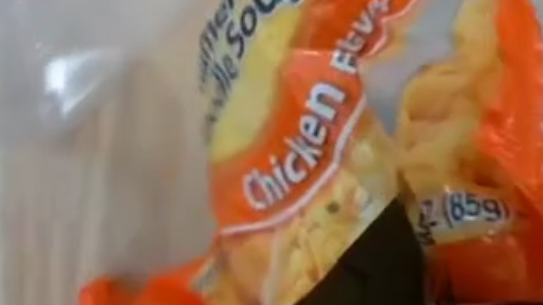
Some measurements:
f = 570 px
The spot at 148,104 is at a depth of 24 cm.
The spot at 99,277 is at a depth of 23 cm.
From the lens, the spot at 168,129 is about 24 cm away.
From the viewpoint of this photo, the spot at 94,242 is 23 cm away.
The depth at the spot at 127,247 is 24 cm.
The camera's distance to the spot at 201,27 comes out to 24 cm.
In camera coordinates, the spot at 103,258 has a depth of 23 cm.
